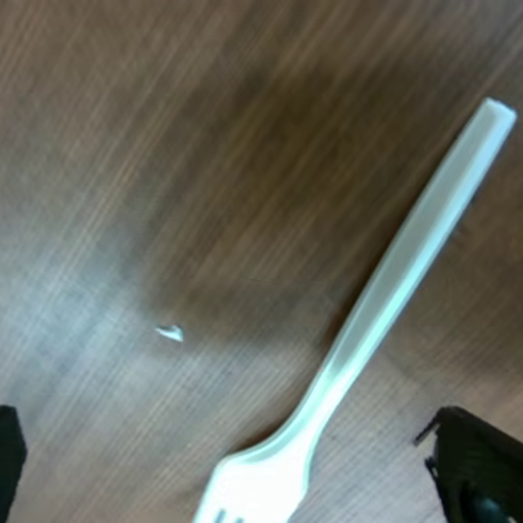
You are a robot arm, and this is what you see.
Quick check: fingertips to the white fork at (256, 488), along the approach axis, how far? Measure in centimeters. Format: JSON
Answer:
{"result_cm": 3}
